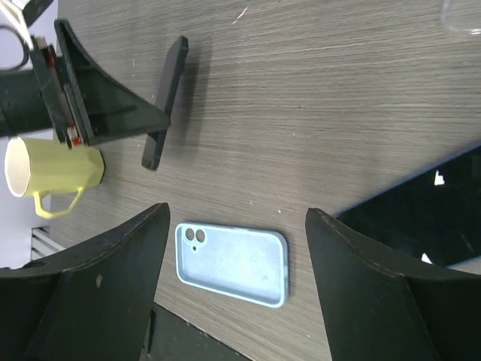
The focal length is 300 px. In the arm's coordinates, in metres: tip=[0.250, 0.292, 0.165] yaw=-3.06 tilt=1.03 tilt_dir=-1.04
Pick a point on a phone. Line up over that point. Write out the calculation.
Phone: at (241, 263)
Going straight down, the gripper lands at: (333, 201)
Gap right in the image: about -0.101 m
Gap up in the image: about -0.072 m
Image right, in the arm's axes = (cos(yaw), sin(yaw)) = (cos(-3.06), sin(-3.06)) = (-0.997, -0.082)
Image up, in the arm's axes = (-sin(yaw), cos(yaw)) = (0.082, -0.997)
Move = gap right * image right + gap up * image up = -0.101 * (-0.997, -0.082) + (-0.072) * (0.082, -0.997) = (0.095, 0.080) m
Goal = tip + move = (0.250, 0.292) + (0.095, 0.080) = (0.345, 0.372) m
Distance to move = sqrt(0.095^2 + 0.080^2) = 0.124 m
Lined up already (within 0.02 m)? 0.124 >= 0.02, so no
